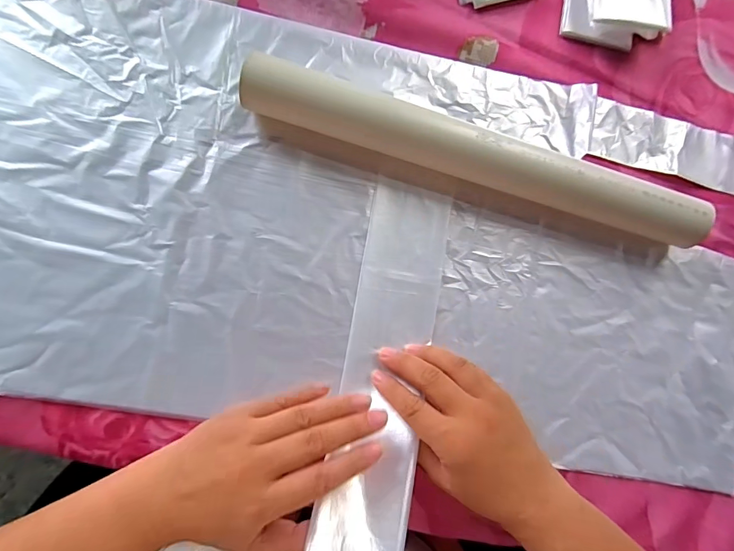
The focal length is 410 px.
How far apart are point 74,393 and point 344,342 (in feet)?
0.608

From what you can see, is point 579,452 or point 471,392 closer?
point 471,392

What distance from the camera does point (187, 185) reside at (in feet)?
1.003

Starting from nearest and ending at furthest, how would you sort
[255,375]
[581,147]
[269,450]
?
[269,450] → [255,375] → [581,147]

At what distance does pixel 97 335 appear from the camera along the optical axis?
295 millimetres

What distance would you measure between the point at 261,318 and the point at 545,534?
0.233 metres

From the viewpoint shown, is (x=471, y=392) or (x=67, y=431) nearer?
(x=471, y=392)

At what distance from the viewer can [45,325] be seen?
29.3cm

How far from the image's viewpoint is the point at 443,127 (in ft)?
0.924

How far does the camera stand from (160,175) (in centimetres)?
30.7

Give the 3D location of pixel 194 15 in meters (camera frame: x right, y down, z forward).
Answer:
(-0.127, -0.194, 0.318)

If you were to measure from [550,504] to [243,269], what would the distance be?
0.257 meters

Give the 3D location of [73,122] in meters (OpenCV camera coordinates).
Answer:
(-0.206, -0.108, 0.306)

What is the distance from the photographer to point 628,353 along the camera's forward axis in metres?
0.313

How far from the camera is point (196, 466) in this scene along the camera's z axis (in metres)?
0.236

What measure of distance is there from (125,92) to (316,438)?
27.8 cm

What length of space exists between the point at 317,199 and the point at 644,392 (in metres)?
0.298

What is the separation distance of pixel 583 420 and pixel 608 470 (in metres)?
0.042

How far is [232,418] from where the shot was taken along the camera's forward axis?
0.248m

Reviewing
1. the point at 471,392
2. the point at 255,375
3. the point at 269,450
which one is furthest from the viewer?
the point at 255,375

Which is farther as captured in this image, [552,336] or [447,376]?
[552,336]

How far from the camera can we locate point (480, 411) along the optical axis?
9.89 inches

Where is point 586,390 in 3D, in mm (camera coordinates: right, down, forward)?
(173, 91, 309)
